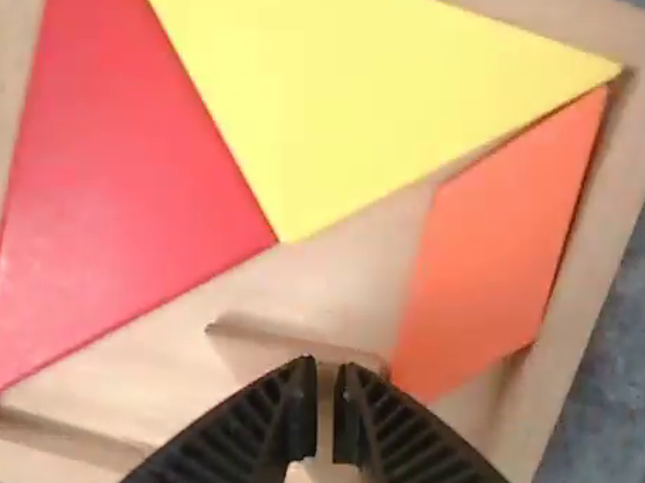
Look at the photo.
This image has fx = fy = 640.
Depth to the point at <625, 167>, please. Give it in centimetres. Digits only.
11.3
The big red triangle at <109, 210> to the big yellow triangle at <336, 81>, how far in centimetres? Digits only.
4.6
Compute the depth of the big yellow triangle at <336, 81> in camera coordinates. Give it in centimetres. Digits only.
11.3
